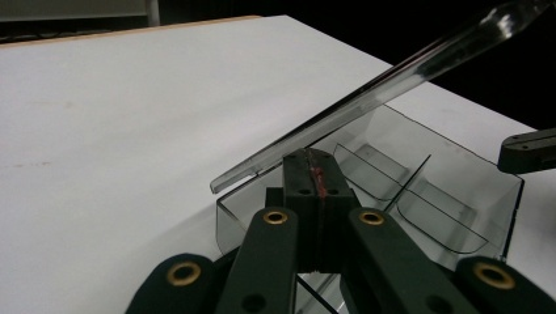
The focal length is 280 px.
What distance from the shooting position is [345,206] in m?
0.08

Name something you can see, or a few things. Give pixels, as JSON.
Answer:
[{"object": "tilted lid", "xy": [392, 79]}]

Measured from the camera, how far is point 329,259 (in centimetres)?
8.2
